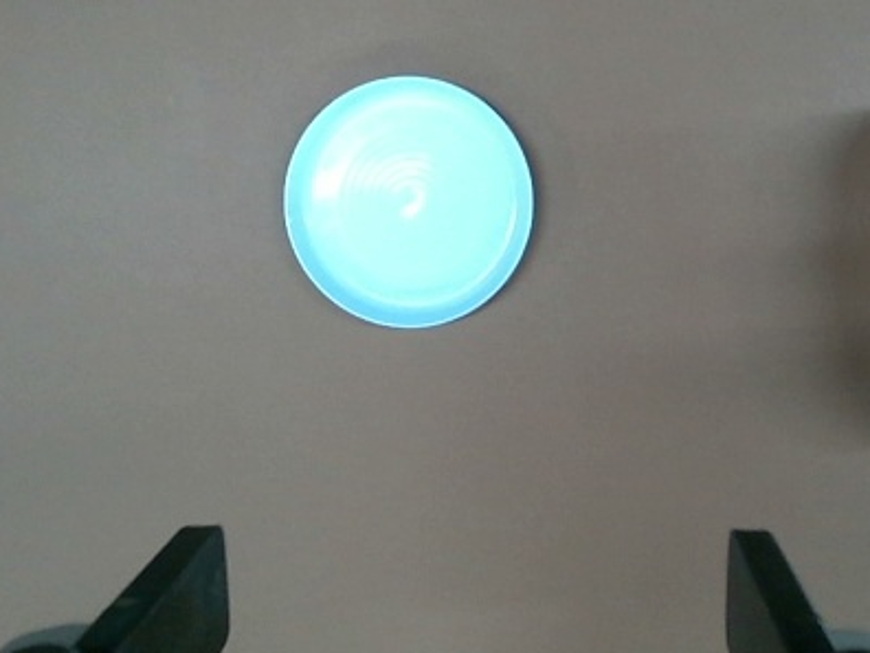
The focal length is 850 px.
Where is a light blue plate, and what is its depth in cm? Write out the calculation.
Pixel: (407, 185)
Endpoints: (284, 202), (532, 202)
Span in the image = 532 - 284 = 248 px
Real span ≈ 18.5 cm
Distance from the camera = focal length × real span / span in the image = 850 × 18.5 / 248 = 63.4 cm
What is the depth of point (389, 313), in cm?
64.1
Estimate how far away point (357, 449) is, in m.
0.66
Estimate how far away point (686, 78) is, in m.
0.64
